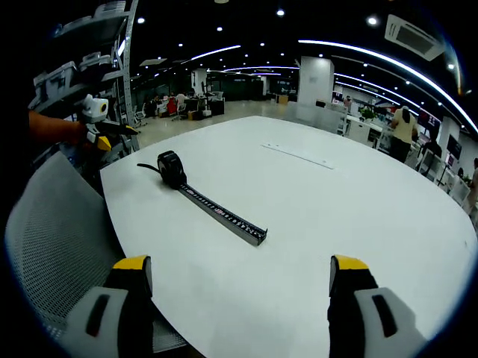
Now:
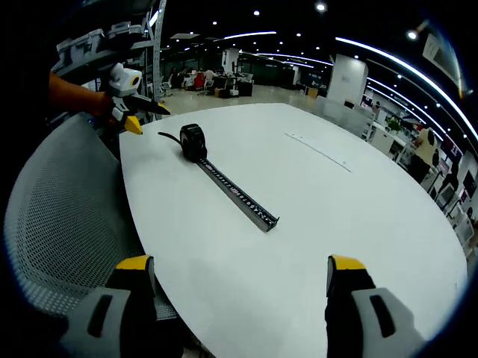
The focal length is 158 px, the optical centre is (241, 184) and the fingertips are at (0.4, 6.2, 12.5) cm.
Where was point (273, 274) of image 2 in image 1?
[272, 285]
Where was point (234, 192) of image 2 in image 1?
[219, 212]
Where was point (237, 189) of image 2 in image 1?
[221, 209]
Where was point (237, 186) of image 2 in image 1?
[221, 206]
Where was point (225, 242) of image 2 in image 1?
[217, 262]
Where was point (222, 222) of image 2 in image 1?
[212, 244]
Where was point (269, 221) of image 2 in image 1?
[258, 234]
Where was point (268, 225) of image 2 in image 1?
[258, 239]
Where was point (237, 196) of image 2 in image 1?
[222, 216]
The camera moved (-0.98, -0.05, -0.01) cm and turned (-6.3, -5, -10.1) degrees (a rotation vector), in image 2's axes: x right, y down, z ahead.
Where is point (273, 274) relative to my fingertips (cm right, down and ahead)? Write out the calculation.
In image 1: (272, 285)
Lens distortion: too large to triangulate
Depth by eye ~ 20.3 cm
Right of the camera ~ 4.8 cm
Down from the camera ~ 13.3 cm
Offset = (right, down, depth) - fingertips = (4.8, 13.3, 20.3) - (0.4, 6.2, 12.5) = (4.4, 7.1, 7.8) cm
Is that point where the fingertips would close? no
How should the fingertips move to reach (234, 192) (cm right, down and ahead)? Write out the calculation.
In image 1: (219, 212)
Lens distortion: small
Without the rotation = (219, 212) rotated by (6.3, 5, 10.1) degrees = (230, 191)
Disparity in x = 230 - 234 = -4 px, too small to triangulate
Depth by eye ~ 30.7 cm
Right of the camera ~ -1.2 cm
Down from the camera ~ 1.5 cm
Offset = (right, down, depth) - fingertips = (-1.2, 1.5, 30.7) - (0.4, 6.2, 12.5) = (-1.6, -4.7, 18.2) cm
Is that point where the fingertips would close? no
